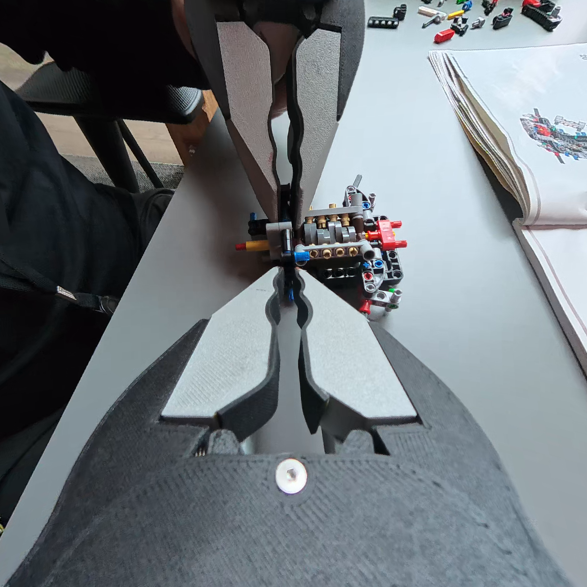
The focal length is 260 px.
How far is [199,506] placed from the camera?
0.148 ft

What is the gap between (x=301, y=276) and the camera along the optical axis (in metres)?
0.124

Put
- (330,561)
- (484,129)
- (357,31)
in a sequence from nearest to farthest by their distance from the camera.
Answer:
(330,561)
(357,31)
(484,129)

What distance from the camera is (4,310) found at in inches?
7.16

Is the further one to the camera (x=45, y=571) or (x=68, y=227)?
(x=68, y=227)

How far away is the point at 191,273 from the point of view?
7.64 inches

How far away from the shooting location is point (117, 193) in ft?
1.183

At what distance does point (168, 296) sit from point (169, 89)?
28.2 cm

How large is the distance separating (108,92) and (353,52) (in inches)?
12.92

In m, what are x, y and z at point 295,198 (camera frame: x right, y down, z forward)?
(0.001, -0.057, 0.160)

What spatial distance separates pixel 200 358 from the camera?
0.079 m

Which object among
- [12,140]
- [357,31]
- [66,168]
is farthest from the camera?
[66,168]

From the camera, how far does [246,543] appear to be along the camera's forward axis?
0.041 meters

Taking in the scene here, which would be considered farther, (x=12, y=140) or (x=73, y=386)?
(x=73, y=386)

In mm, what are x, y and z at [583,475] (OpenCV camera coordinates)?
(149, 94, 136)

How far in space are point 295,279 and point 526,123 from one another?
11.18 inches

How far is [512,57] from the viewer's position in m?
0.305

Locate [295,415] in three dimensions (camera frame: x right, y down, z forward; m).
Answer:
(0.001, 0.071, 0.151)

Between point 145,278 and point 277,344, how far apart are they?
15.1cm

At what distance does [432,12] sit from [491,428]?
1.614 ft

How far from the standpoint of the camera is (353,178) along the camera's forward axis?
232 millimetres

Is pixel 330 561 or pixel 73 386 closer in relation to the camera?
pixel 330 561

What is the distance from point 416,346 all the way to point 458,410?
0.350ft
